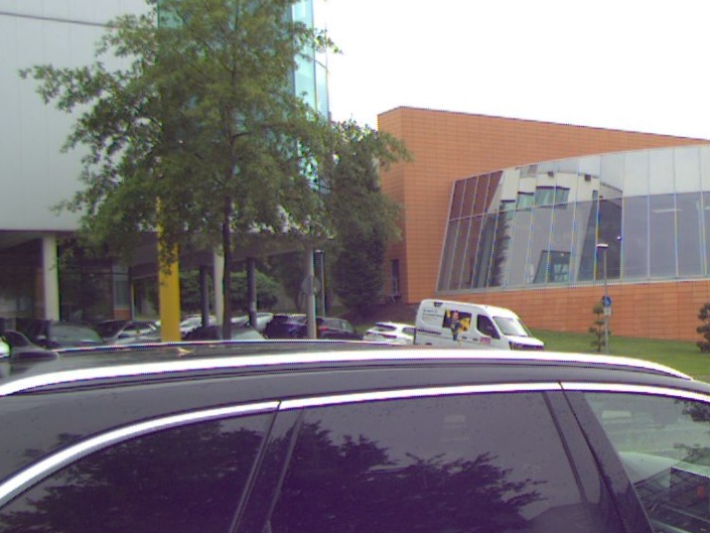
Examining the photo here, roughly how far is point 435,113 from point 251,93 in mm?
42713

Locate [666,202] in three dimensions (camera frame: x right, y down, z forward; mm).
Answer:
(20631, -4168, 63749)

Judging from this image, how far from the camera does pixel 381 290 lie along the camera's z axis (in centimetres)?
6507

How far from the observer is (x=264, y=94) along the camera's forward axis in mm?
24015

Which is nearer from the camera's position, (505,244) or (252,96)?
(252,96)

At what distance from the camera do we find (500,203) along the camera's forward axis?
59947 mm

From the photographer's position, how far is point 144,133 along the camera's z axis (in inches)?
973

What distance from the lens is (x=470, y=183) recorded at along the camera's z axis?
6280 centimetres

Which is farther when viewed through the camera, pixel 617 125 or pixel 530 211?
pixel 617 125

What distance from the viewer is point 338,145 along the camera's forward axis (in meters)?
25.4

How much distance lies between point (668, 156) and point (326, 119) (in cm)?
3322

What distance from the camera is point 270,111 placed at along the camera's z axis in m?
24.7

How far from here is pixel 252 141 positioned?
2315cm

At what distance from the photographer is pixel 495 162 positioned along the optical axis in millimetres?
61006

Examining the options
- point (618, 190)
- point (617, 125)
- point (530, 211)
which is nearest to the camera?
point (618, 190)

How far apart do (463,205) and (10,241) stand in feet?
104

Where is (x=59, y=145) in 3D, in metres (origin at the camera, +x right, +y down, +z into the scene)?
(-9.43, -3.72, 34.20)

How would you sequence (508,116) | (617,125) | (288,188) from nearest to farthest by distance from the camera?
1. (288,188)
2. (508,116)
3. (617,125)

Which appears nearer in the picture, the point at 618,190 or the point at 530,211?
the point at 618,190

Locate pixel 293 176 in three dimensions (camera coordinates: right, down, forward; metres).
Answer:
(-1.37, -2.04, 24.36)

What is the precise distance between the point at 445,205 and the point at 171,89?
4169cm

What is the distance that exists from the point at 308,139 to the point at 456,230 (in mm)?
42239

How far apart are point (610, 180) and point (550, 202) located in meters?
4.15
